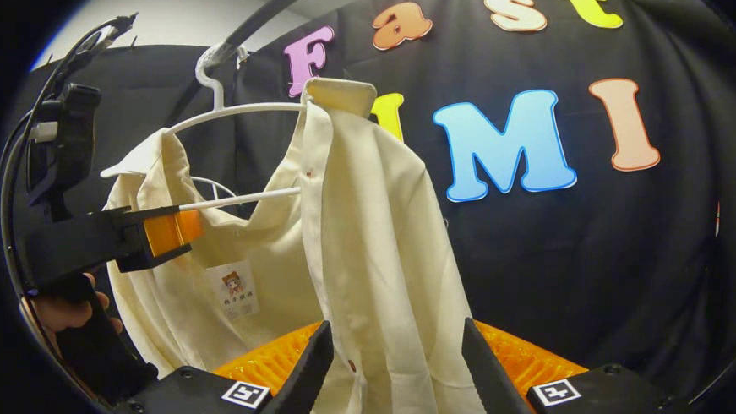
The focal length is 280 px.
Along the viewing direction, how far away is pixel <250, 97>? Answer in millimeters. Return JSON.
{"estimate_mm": 1119}
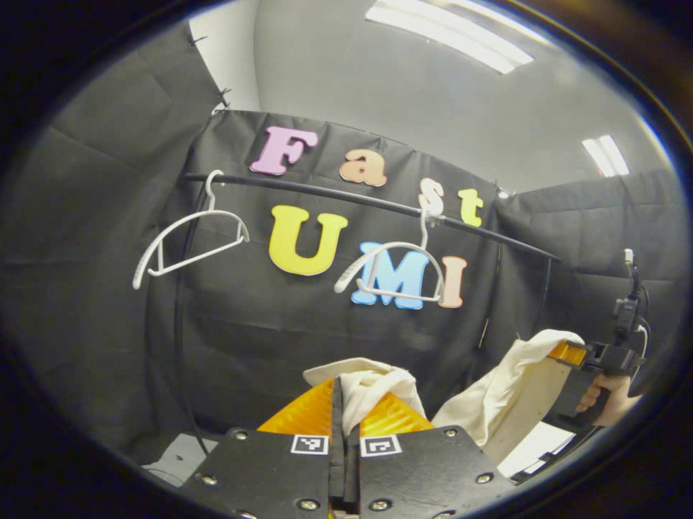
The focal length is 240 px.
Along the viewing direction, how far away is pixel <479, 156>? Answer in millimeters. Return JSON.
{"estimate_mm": 2239}
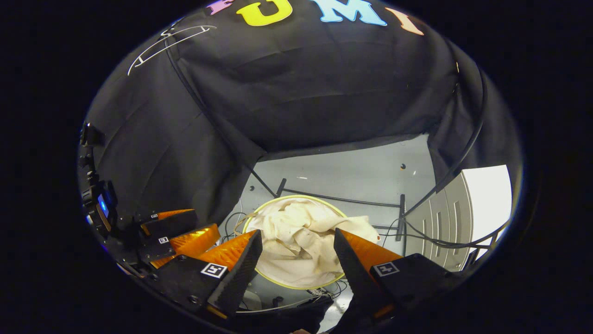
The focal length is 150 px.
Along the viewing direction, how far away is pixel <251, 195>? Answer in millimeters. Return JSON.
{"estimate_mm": 1243}
